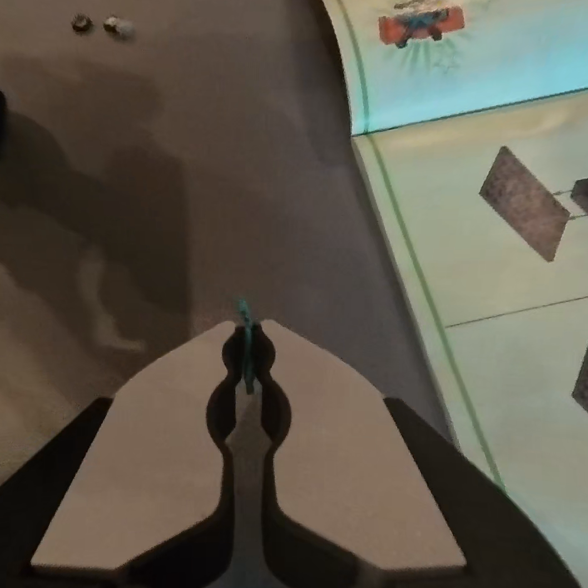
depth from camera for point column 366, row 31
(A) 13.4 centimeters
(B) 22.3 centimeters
B
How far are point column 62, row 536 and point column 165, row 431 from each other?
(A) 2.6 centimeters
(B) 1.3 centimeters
A
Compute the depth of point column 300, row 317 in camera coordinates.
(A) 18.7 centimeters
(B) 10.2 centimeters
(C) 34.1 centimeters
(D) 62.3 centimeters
A
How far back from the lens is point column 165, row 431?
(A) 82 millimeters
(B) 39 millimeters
A
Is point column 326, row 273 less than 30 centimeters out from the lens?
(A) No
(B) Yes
B
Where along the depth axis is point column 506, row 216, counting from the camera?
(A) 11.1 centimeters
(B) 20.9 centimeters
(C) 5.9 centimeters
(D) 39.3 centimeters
B
